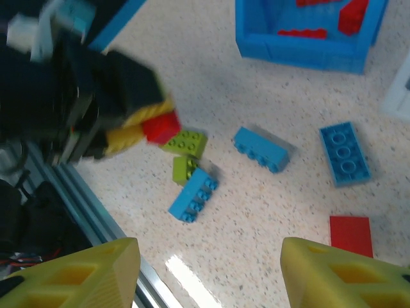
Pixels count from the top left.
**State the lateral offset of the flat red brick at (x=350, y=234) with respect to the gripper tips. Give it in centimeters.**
13 centimeters right

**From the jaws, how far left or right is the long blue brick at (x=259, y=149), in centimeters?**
6 centimeters right

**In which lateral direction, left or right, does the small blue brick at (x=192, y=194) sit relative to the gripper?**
left

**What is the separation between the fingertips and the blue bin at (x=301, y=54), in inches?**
11 inches

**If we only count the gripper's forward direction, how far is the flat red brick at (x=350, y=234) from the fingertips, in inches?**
4 inches

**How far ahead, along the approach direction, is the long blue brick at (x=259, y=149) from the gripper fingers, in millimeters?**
188 millimeters

